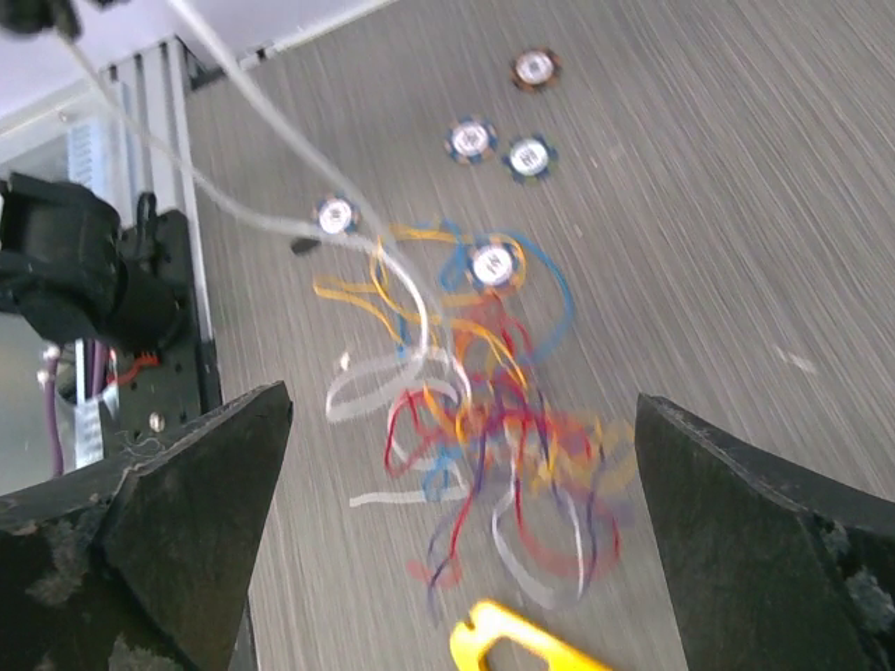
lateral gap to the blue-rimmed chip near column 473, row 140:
right 0.4 centimeters
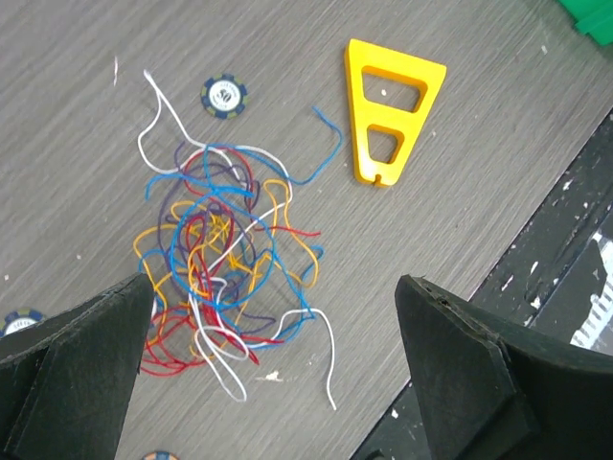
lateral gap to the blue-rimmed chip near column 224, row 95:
left 5.2 centimeters
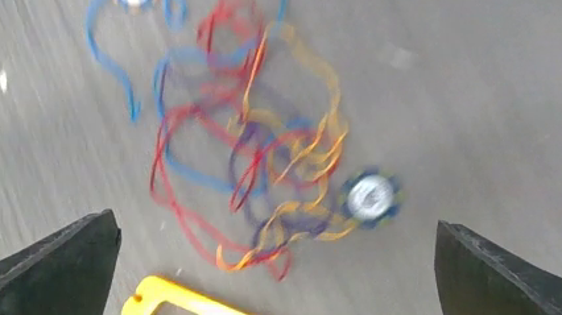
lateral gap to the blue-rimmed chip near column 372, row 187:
right 6.4 centimeters
